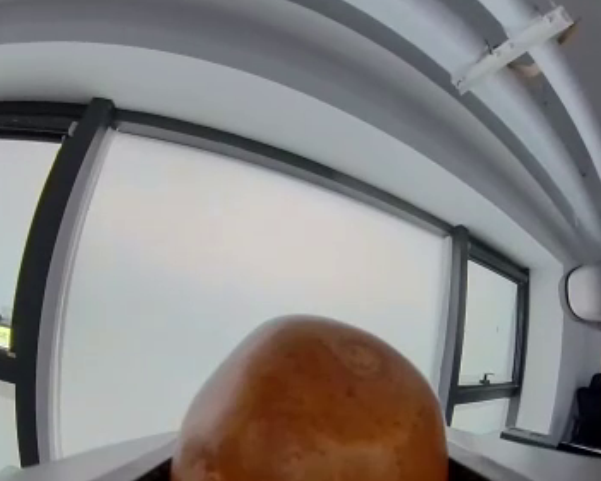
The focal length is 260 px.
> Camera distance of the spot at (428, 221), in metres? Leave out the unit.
1.184
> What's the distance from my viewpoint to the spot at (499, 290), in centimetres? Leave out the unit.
139.2
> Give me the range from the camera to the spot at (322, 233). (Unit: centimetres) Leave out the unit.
102.1
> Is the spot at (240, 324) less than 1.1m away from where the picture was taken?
Yes
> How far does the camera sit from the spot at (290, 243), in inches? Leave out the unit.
37.7
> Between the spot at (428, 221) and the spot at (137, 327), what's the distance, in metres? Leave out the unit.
1.271
